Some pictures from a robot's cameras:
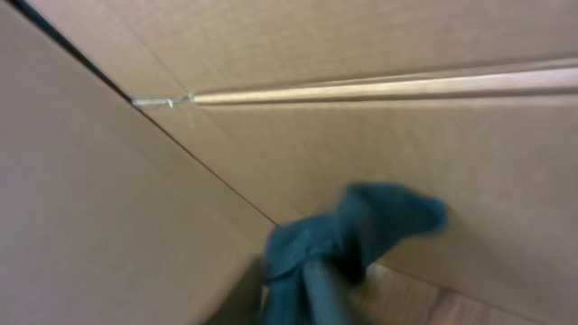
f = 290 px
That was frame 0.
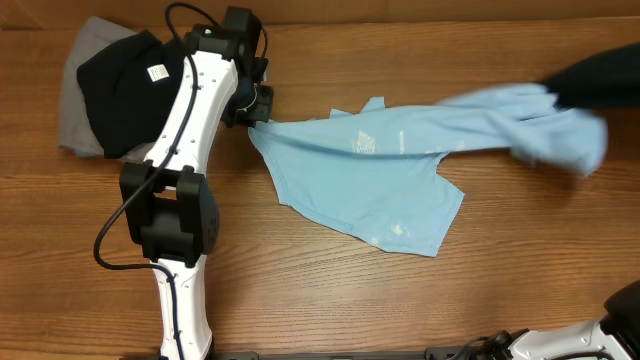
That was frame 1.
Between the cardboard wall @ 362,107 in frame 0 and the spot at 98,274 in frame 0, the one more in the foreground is the cardboard wall @ 362,107 in frame 0.
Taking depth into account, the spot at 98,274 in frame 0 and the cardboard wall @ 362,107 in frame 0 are 50.0 cm apart.
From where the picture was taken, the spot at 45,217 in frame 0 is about 41.5 cm away.
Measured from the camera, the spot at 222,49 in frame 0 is 23.7 cm away.
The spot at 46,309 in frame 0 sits 42.6 cm from the camera.
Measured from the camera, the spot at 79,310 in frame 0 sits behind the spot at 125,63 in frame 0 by 8.8 cm.
